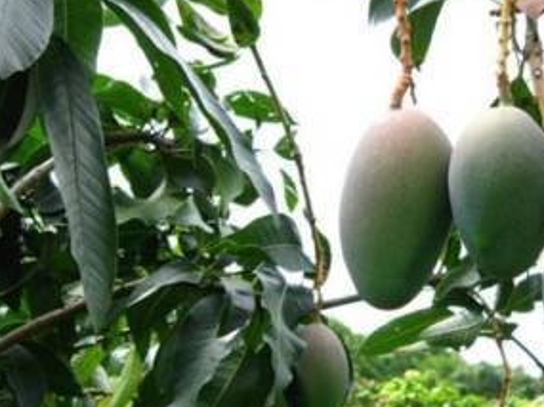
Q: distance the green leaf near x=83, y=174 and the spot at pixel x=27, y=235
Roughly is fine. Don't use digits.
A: Forty-one centimetres
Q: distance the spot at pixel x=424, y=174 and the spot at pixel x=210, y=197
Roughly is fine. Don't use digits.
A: Seventy-eight centimetres
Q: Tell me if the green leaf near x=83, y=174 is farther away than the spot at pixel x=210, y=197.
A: No
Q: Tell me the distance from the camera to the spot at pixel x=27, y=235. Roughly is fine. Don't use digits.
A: One hundred seventy-four centimetres
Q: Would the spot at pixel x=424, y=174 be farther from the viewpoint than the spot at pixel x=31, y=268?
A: No
